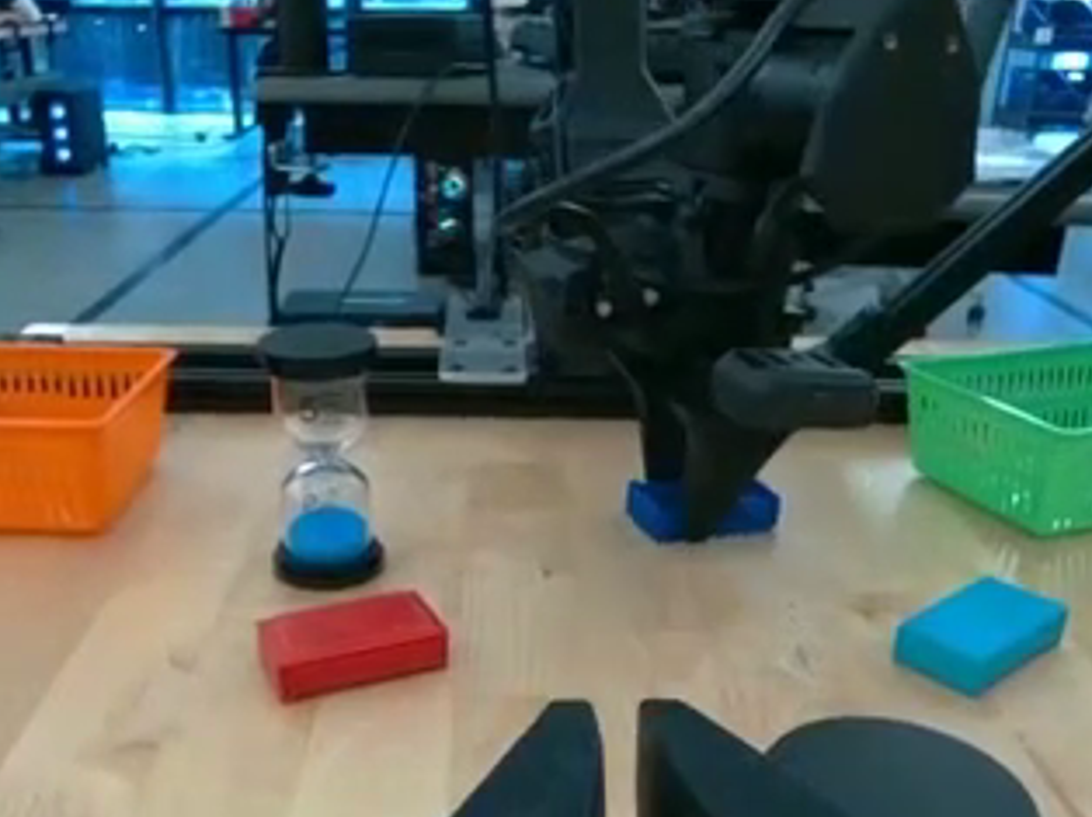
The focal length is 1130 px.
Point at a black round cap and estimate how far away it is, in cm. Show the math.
Pixel: (311, 352)
Opposite edges: (259, 352), (373, 352)
Span in pixels = 373 - 259 = 114 px
Physical span ≈ 4.2 cm
Depth = focal length × physical span / span in pixels = 1130 × 4.2 / 114 = 41.6 cm
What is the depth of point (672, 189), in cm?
43.3
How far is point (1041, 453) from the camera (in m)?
0.491
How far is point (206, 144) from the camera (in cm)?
449.0
